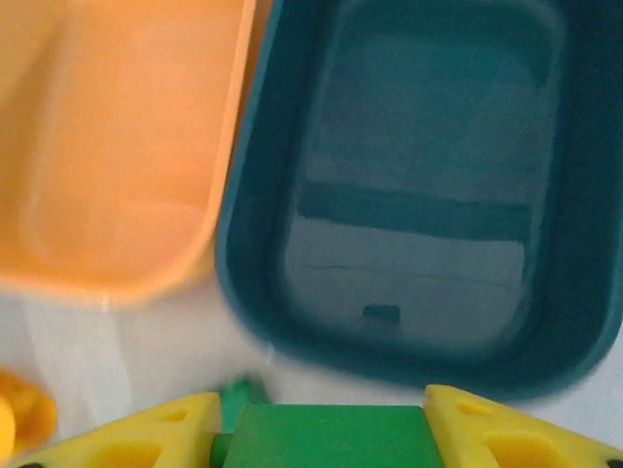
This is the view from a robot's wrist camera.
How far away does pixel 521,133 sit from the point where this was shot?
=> 244 millimeters
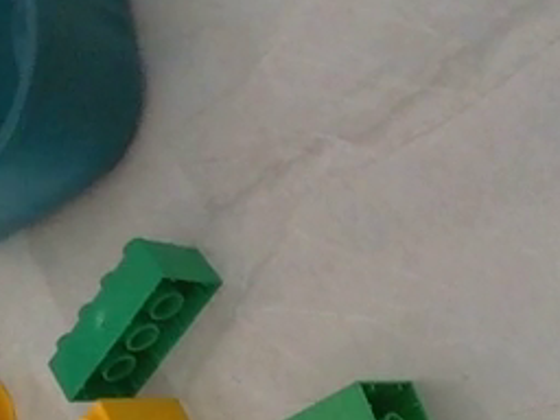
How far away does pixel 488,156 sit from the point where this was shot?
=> 259 millimeters
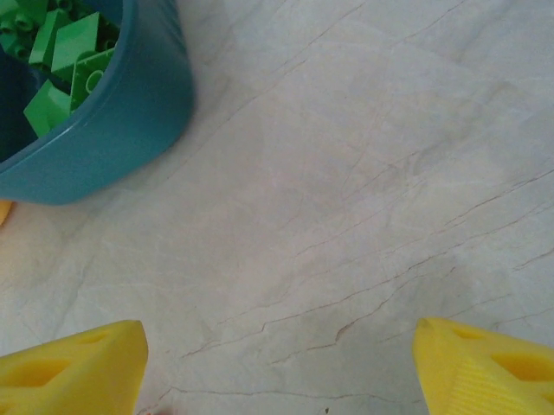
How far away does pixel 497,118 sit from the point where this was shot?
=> 139 millimeters
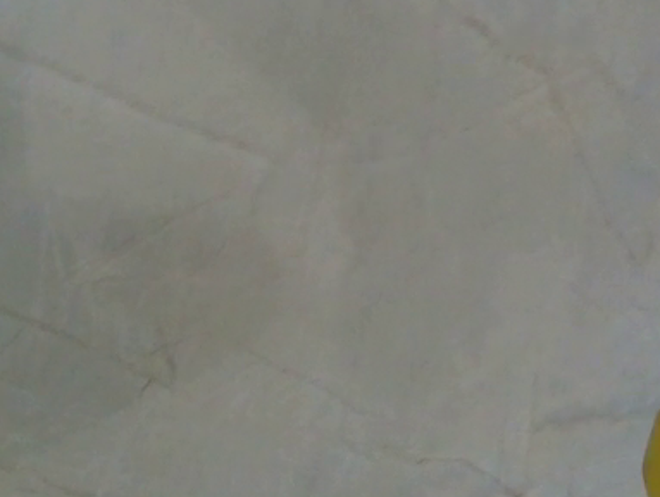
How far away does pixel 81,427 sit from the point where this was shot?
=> 113 millimeters
